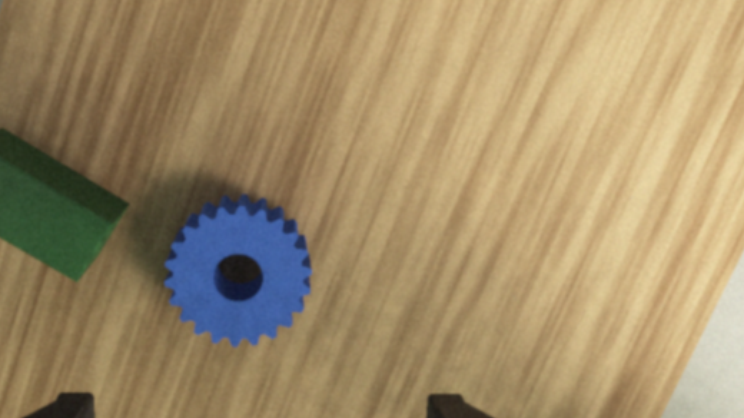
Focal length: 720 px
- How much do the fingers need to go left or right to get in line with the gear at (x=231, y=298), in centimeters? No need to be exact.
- 1 cm to the left
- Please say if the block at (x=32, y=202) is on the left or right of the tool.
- left
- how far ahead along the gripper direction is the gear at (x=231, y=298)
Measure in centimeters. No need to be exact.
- 8 cm
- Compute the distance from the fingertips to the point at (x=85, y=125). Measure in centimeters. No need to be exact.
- 13 cm
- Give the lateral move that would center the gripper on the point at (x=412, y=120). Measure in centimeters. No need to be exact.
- 5 cm to the right
